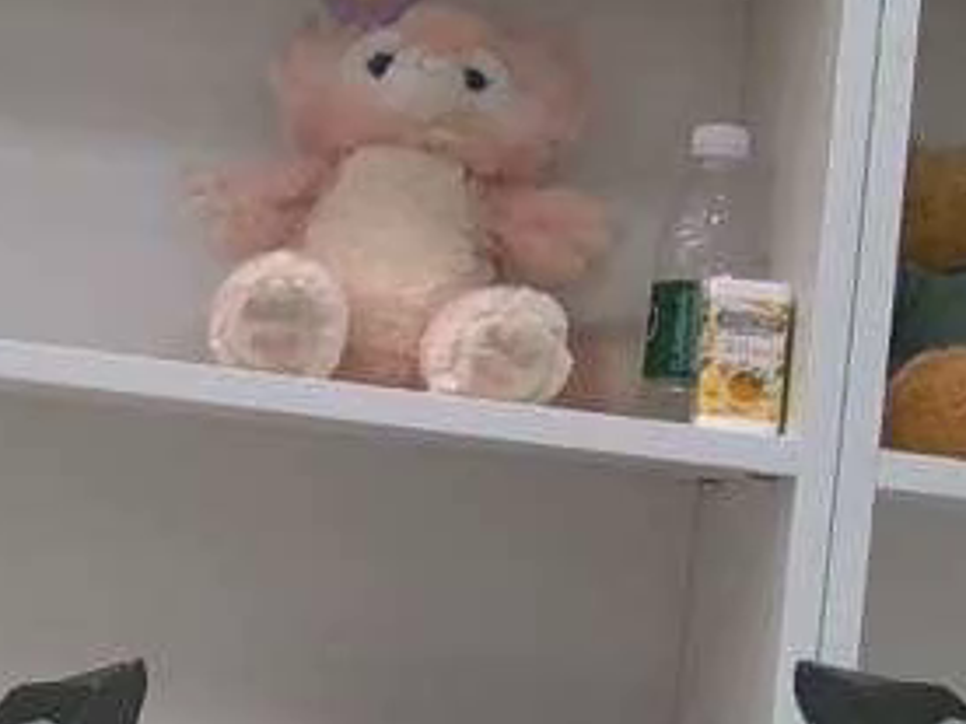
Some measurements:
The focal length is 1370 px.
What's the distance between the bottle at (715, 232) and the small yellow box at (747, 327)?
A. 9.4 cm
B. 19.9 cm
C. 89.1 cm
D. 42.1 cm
A.
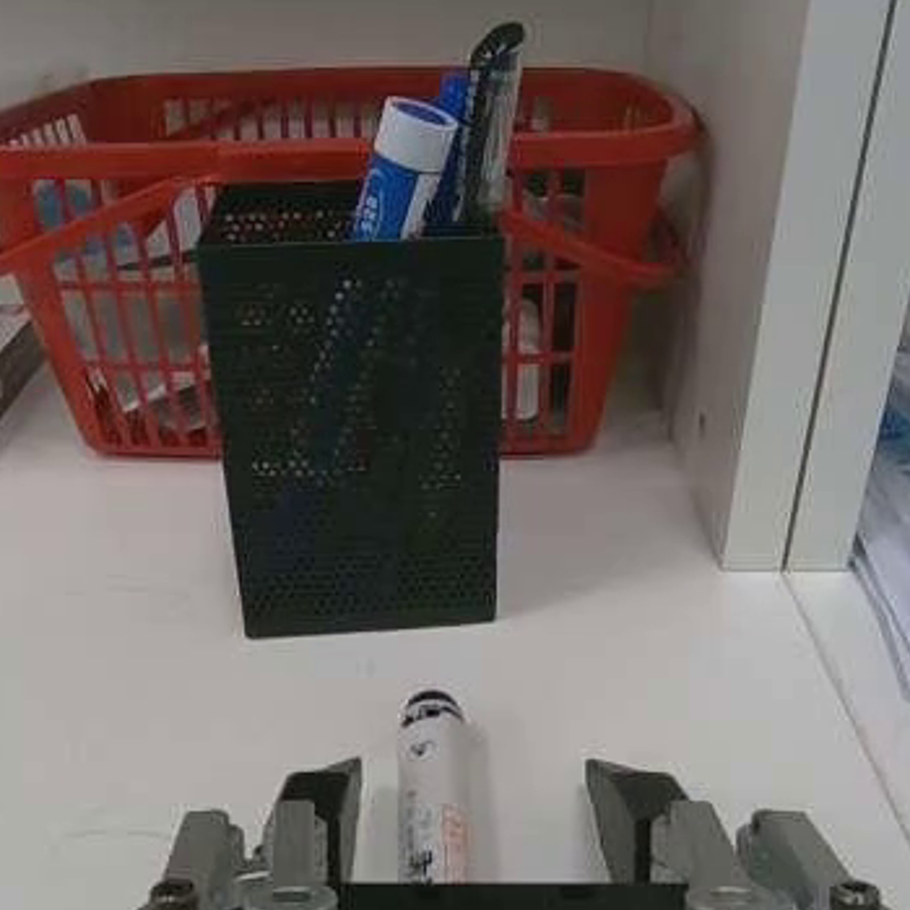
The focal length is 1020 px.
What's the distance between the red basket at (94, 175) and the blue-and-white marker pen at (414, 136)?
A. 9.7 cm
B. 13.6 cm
B.
